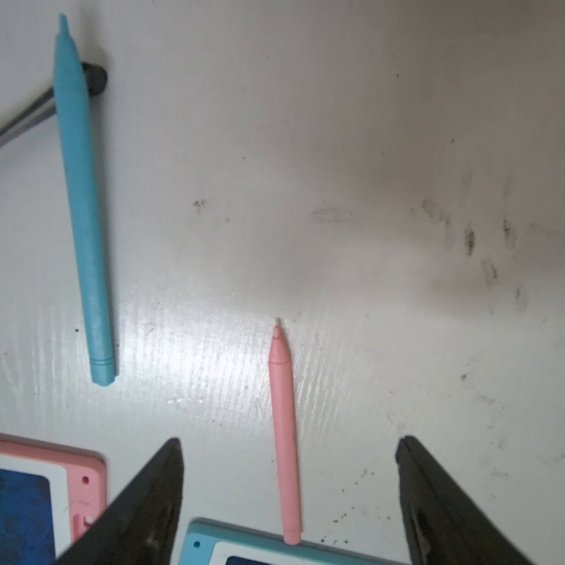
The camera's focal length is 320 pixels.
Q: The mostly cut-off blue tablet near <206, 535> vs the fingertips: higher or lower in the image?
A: lower
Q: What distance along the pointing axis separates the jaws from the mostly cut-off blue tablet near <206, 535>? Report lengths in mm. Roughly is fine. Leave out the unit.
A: 26
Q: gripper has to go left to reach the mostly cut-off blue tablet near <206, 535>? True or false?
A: true
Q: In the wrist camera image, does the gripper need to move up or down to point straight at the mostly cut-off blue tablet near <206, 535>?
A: down
